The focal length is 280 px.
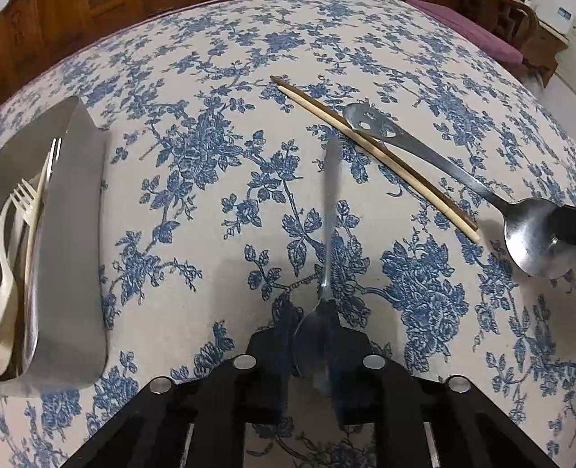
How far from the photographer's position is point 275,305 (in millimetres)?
132

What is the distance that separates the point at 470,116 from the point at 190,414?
30.1 cm

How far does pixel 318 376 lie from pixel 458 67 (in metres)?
0.383

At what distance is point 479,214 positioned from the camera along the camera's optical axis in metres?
0.155

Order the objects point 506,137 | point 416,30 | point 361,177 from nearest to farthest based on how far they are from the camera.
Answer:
point 361,177
point 506,137
point 416,30

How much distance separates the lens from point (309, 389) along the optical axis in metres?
0.112

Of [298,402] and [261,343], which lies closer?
[261,343]

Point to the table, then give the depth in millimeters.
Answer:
[229,69], 240 millimeters

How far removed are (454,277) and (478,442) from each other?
114mm

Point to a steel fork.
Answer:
[50,168]

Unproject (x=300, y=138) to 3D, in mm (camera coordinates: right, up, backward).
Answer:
(8, 67, -186)

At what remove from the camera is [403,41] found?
0.288 m

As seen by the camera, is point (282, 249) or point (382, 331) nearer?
point (382, 331)

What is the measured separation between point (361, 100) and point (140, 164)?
18.3cm

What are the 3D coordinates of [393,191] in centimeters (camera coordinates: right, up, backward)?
(6.6, 2.7, -16.3)

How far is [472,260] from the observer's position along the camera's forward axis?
0.139m

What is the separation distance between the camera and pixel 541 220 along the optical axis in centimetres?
10.3

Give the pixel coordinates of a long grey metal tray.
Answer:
(70,276)

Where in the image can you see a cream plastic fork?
(24, 200)

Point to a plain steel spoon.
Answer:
[326,249]

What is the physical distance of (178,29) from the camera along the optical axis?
0.325 meters

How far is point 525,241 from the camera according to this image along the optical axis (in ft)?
0.368
